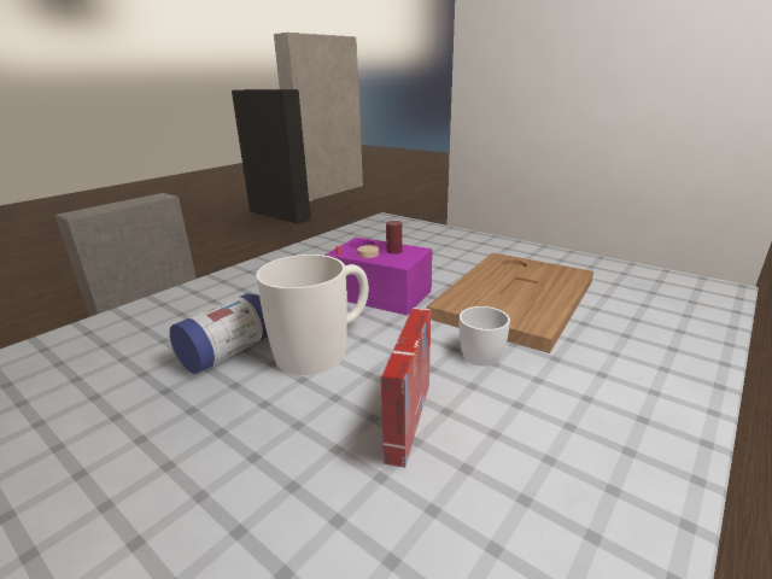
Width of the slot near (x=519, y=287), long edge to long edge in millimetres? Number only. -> 30
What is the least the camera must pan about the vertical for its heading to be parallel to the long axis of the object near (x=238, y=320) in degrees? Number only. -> 39
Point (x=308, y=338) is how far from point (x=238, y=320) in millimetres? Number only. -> 87
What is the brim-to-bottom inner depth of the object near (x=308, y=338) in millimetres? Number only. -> 93
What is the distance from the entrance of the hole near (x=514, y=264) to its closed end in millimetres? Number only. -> 6
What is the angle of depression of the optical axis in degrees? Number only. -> 25
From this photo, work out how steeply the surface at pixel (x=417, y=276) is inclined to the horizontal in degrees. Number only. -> 90
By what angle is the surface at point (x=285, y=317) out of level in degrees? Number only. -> 88
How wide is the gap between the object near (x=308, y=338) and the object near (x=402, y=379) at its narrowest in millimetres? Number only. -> 74
